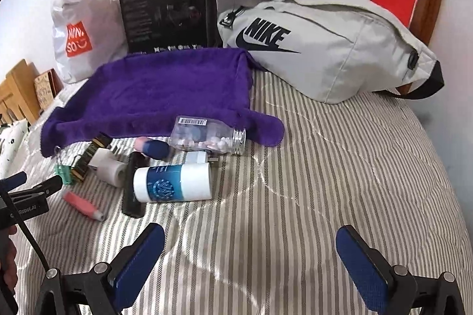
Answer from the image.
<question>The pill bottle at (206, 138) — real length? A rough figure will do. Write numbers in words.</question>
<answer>eight centimetres</answer>
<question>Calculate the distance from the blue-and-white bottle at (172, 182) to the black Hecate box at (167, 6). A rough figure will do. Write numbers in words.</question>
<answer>forty centimetres</answer>
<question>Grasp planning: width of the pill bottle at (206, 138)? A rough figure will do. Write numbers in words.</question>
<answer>four centimetres</answer>
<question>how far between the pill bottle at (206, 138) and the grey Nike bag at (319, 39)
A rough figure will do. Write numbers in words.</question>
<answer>twenty-one centimetres</answer>
